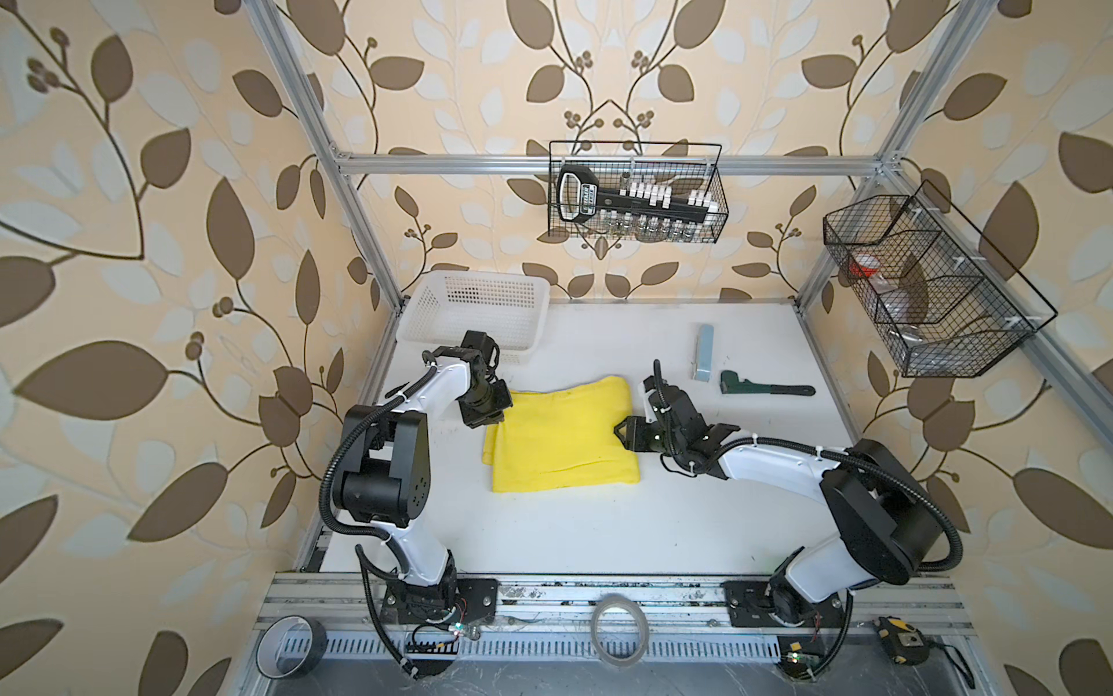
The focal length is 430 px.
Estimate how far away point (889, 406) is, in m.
0.934
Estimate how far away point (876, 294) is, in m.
0.715
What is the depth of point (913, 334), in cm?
73.4
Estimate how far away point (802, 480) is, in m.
0.517
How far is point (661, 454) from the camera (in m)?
0.797
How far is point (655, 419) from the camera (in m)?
0.728
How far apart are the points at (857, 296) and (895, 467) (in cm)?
45.0
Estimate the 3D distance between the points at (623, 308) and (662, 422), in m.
0.568
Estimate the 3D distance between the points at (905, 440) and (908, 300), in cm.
30.2
